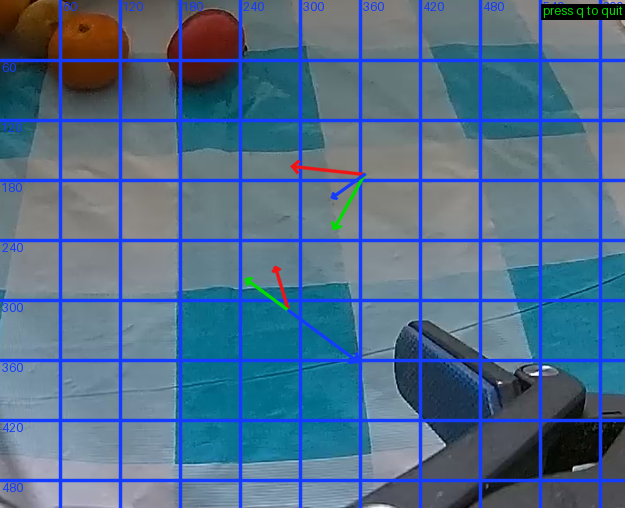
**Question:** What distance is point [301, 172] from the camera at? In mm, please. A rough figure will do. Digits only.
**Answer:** 237

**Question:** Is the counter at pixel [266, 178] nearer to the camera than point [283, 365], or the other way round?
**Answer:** point [283, 365]

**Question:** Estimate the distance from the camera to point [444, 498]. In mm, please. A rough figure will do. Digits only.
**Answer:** 68

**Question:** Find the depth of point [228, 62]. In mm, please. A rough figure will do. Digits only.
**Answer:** 250

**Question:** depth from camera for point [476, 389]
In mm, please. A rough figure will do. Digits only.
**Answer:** 103

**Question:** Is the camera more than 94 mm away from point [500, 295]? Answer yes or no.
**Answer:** Yes

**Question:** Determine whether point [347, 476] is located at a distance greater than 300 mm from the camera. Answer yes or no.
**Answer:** No

